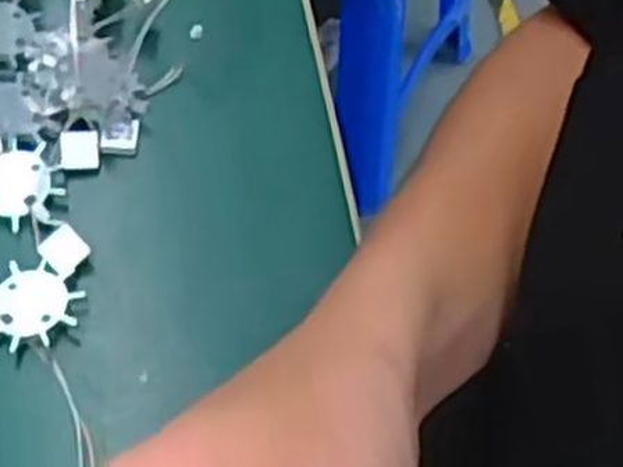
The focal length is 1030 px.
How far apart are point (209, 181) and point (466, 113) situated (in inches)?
6.10

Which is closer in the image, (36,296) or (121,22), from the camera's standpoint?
(36,296)

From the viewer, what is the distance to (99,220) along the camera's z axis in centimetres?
42.5

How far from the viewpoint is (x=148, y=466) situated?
9.60 inches

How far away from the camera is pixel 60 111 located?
1.418 feet

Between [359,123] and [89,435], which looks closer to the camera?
[89,435]

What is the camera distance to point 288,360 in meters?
0.275

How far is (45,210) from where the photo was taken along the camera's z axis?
0.413 meters

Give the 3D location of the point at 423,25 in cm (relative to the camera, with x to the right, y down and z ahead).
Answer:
(15.3, -28.4, 140.7)

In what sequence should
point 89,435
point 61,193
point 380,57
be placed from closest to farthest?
point 89,435 → point 61,193 → point 380,57

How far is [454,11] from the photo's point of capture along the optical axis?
1.351m

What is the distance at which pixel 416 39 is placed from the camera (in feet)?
4.612

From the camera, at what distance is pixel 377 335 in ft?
0.899

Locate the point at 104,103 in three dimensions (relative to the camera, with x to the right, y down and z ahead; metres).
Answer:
(-0.087, -0.055, 0.431)

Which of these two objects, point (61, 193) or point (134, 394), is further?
point (61, 193)

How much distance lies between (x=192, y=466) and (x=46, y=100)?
232mm

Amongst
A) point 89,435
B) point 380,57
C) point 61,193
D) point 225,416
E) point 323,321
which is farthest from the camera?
point 380,57

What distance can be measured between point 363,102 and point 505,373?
83.0cm

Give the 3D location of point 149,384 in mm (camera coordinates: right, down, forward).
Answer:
(-60, 56, 383)

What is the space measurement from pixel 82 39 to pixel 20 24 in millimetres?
30

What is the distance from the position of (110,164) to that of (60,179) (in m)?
0.027

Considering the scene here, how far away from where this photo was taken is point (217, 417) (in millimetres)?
258

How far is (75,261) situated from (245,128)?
0.136 meters
